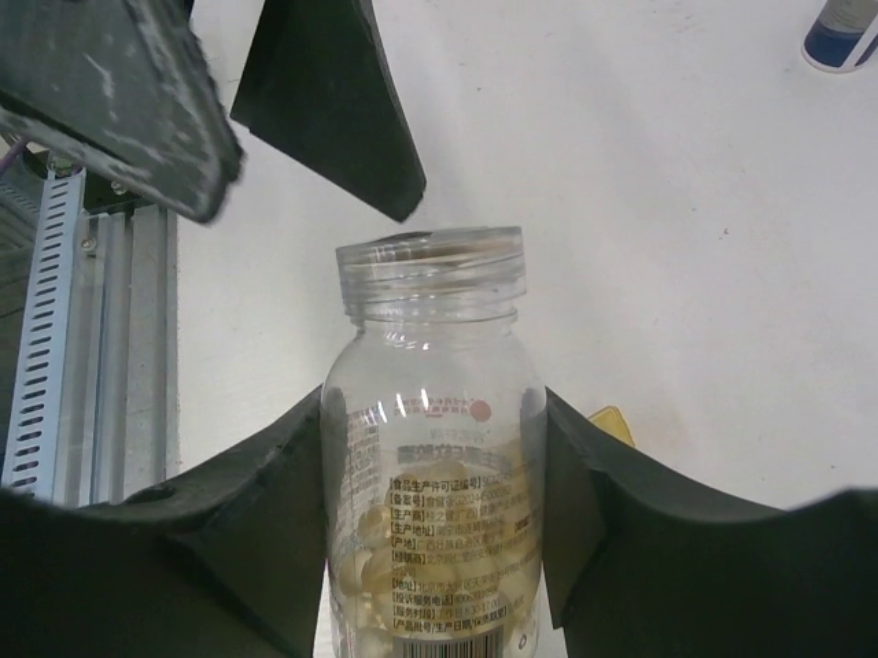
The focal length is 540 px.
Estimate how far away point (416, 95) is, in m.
0.47
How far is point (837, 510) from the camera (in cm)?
3.9
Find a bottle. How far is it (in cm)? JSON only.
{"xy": [434, 400], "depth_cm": 10.6}
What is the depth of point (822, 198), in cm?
38.8
